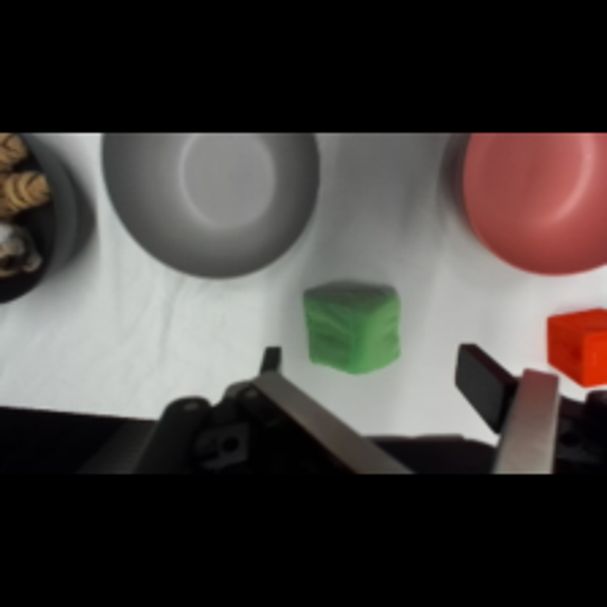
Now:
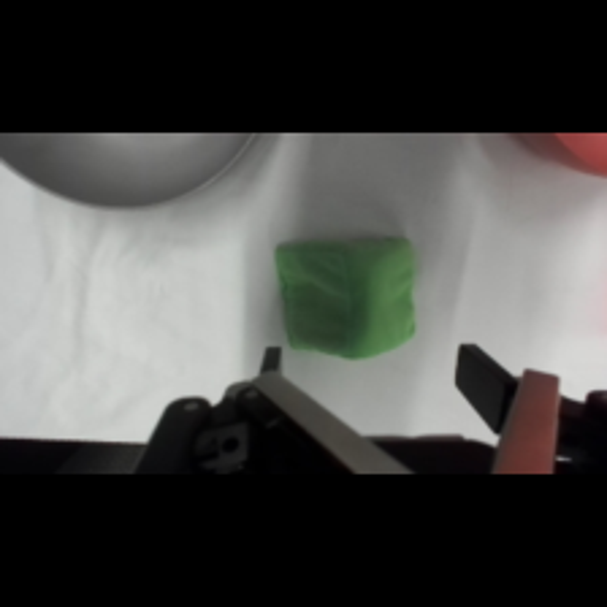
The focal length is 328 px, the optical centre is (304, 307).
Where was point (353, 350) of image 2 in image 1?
[355, 368]
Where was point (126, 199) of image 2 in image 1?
[213, 269]
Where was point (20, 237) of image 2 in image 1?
[130, 280]
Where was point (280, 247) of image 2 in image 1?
[306, 292]
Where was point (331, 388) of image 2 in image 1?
[339, 392]
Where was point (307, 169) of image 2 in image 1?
[328, 242]
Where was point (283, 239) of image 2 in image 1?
[309, 286]
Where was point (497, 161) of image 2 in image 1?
[460, 241]
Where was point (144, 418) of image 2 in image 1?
hidden
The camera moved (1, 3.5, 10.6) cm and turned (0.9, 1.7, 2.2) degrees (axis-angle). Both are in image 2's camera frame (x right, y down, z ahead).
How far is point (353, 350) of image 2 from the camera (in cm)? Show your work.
In image 1: (355, 368)
Lens distortion: small
Corrected for the turn = (355, 368) rotated by (-0.9, -1.7, -2.2) degrees = (348, 371)
Shift in y = 371 - 350 = 21 px
Pixels from centre = 371 - 307 = 64 px
Depth = (focal length * move down - pixels from centre * move ahead) / shift = (328 * 3.5 - 64 * 10.6) / 21 = (1148 - 678.4) / 21 = 469.6 / 21 = 22.4 cm
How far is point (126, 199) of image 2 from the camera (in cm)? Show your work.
In image 1: (213, 269)
Lens distortion: small
Corrected for the turn = (213, 269) rotated by (-0.9, -1.7, -2.2) degrees = (201, 278)
Shift in y = 278 - 199 = 79 px
Pixels from centre = 278 - 307 = -29 px
Depth = (focal length * move down - pixels from centre * move ahead) / shift = (328 * 3.5 - (-29) * 10.6) / 79 = (1148 - (-307.4)) / 79 = 1455.4 / 79 = 18.4 cm
